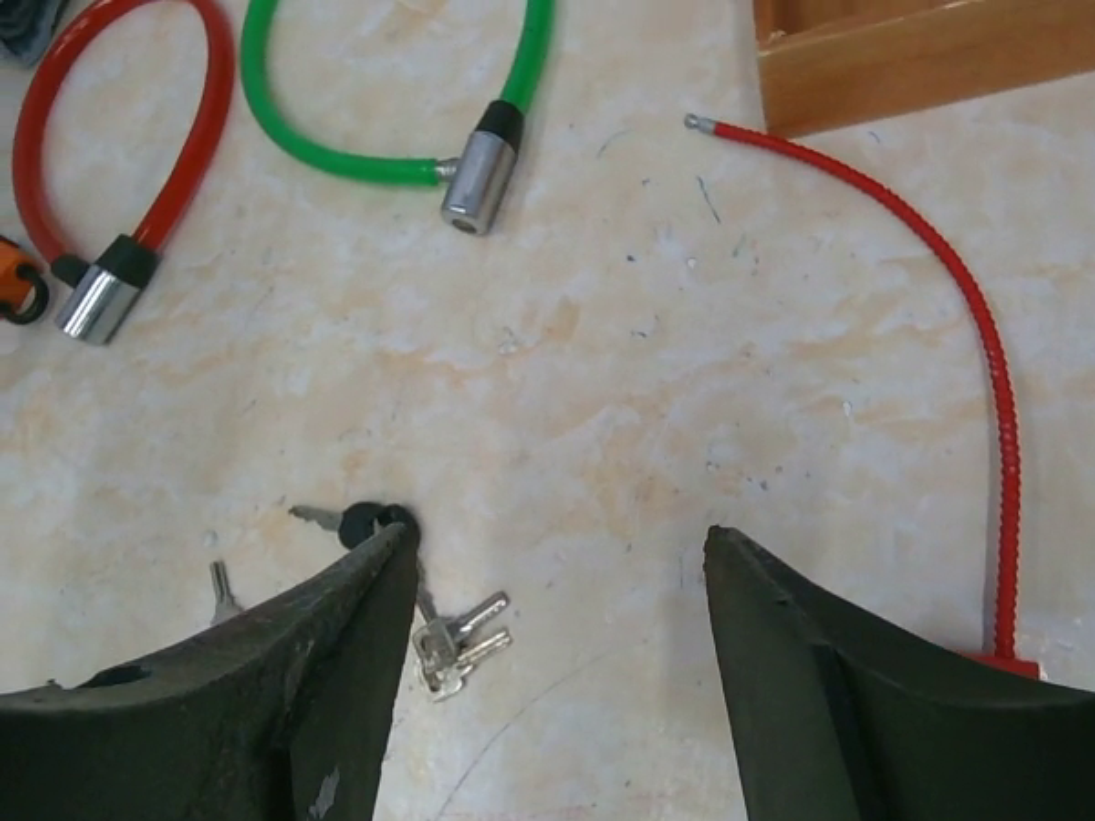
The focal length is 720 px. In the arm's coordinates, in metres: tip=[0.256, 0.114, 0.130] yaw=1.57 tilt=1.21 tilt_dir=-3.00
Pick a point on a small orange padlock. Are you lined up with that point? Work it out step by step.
Small orange padlock: at (22, 283)
Where the gripper would land, going straight down: (684, 595)
Gap right in the image ≈ -0.387 m
Gap up in the image ≈ 0.192 m
Image right, in the arm's axes = (cos(yaw), sin(yaw)) = (cos(1.57), sin(1.57)) = (0.001, 1.000)
Image up, in the arm's axes = (-sin(yaw), cos(yaw)) = (-1.000, 0.001)
Move = gap right × image right + gap up × image up = -0.387 × (0.001, 1.000) + 0.192 × (-1.000, 0.001) = (-0.192, -0.387) m
New position = tip + move = (0.256, 0.114) + (-0.192, -0.387) = (0.064, -0.273) m
Distance to move = √((-0.192)² + (-0.387)²) = 0.432 m
Lined up (within 0.02 m)? 0.432 ≥ 0.02, so no
